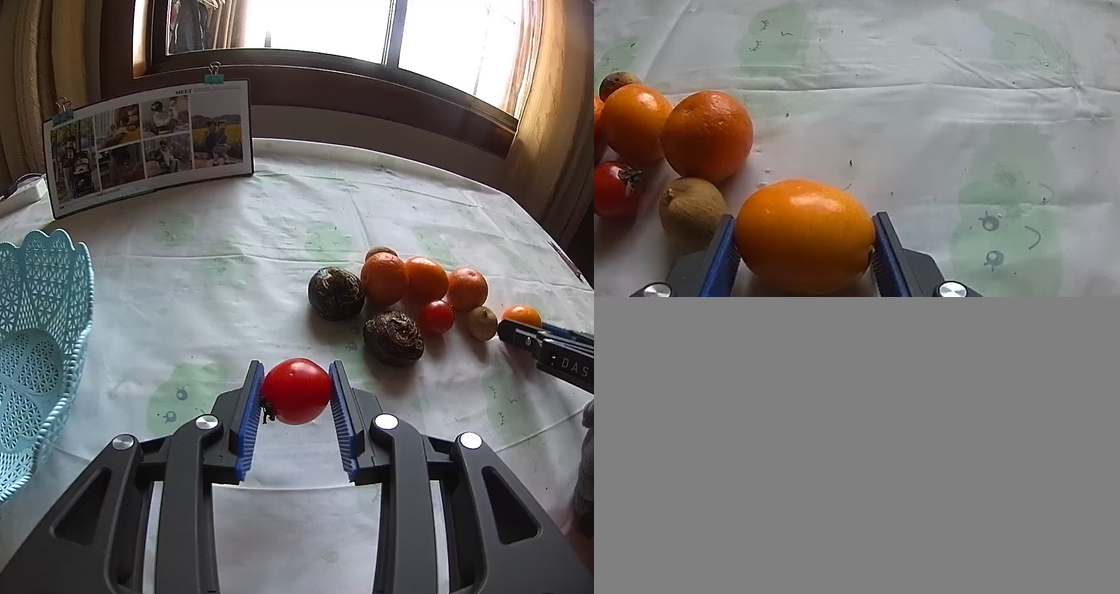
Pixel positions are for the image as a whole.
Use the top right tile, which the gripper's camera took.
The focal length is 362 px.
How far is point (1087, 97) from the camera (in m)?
0.145
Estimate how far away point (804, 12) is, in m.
0.227
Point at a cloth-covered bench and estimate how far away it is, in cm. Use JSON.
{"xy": [926, 37], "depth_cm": 19.2}
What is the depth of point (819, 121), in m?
0.167
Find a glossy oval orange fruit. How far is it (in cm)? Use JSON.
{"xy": [805, 236], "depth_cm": 9.9}
